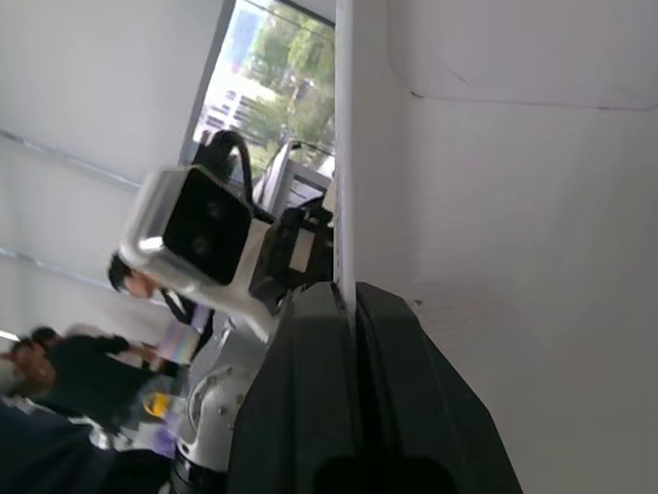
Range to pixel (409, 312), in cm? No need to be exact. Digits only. 8
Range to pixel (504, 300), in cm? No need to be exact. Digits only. 12
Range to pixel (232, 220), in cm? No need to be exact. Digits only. 22
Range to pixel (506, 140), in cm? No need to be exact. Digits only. 13
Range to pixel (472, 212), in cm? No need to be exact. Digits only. 12
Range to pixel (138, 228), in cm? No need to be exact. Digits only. 20
